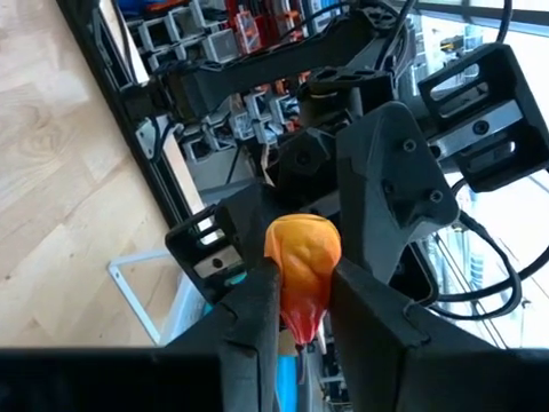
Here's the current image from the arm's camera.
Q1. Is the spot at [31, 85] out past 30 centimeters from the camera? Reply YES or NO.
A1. YES

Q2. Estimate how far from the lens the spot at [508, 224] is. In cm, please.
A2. The camera is 392.8 centimeters from the spot at [508, 224].

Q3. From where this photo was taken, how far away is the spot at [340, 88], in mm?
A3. Maybe 268 millimeters.

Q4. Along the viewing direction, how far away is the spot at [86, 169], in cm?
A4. 46.9 centimeters, roughly.

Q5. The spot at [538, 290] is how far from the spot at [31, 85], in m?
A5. 4.478 meters or so.

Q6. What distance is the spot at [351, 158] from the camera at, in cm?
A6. Somewhere near 14.7 centimeters.

